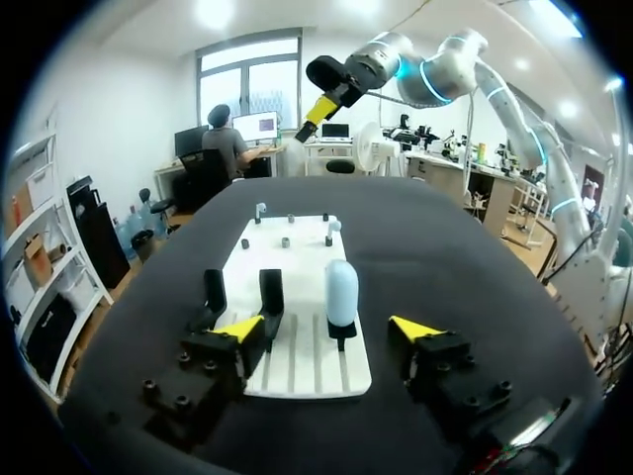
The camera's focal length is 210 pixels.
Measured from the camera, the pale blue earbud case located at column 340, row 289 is 139 millimetres away.
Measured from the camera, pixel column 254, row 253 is 272 millimetres away.
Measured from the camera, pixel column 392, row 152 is 1030 millimetres away.
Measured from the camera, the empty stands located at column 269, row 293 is 176 millimetres away.
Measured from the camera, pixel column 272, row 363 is 137 millimetres away.
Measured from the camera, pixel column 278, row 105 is 2314 millimetres away.
